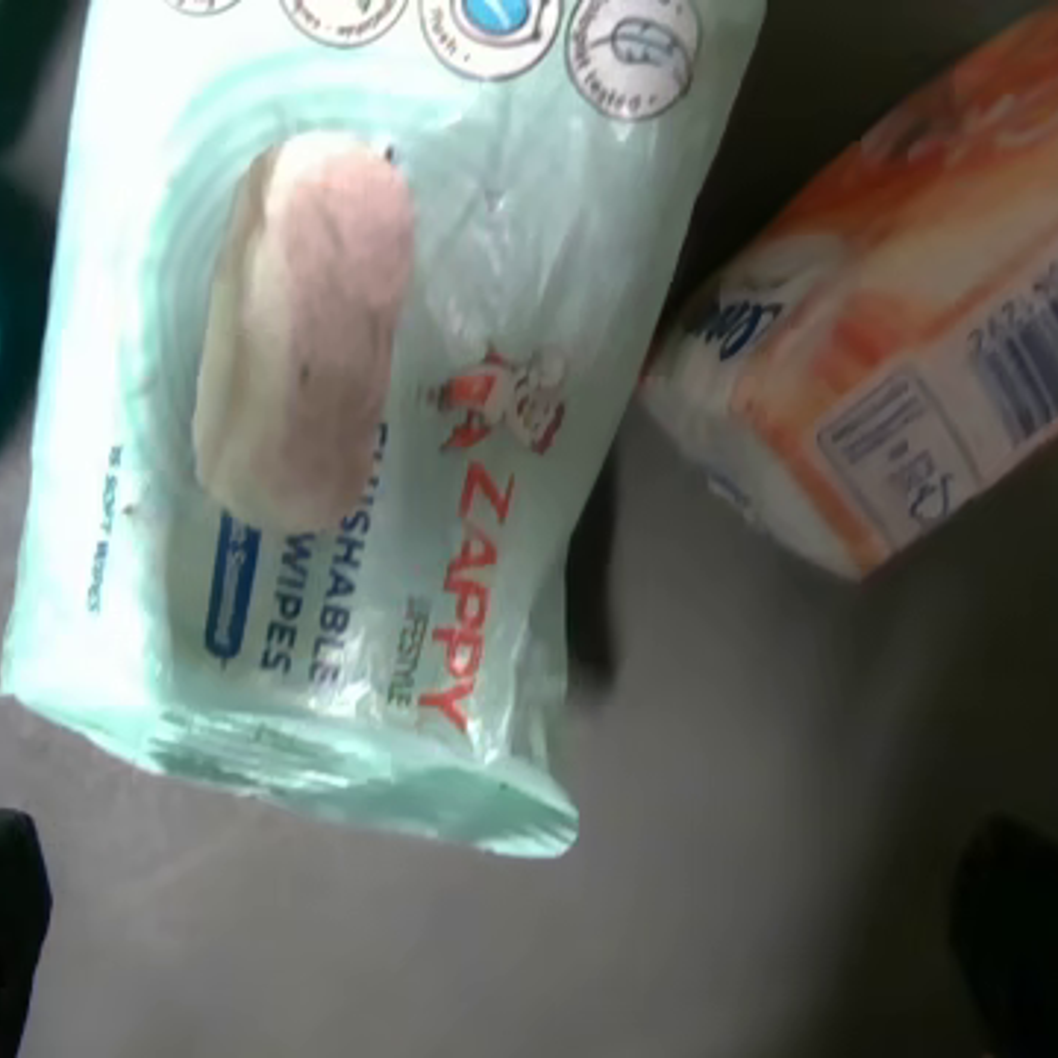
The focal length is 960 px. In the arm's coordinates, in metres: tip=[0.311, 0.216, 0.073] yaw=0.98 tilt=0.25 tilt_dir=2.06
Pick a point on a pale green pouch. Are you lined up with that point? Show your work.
Pale green pouch: at (318, 671)
Where the gripper would land: (460, 764)
Error right in the picture ≈ -0.016 m
Error up in the picture ≈ 0.013 m
Picture right, in the arm's axes = (cos(yaw), sin(yaw)) = (cos(0.98), sin(0.98)) = (0.557, 0.830)
Picture up, in the arm's axes = (-sin(yaw), cos(yaw)) = (-0.830, 0.557)
Move = error right × picture right + error up × picture up = -0.016 × (0.557, 0.830) + 0.013 × (-0.830, 0.557) = (-0.020, -0.006) m
Goal = tip + move = (0.311, 0.216) + (-0.020, -0.006) = (0.291, 0.210) m
Distance to move = √((-0.020)² + (-0.006)²) = 0.021 m
Lined up (within 0.02 m)? 0.021 ≥ 0.02, so no
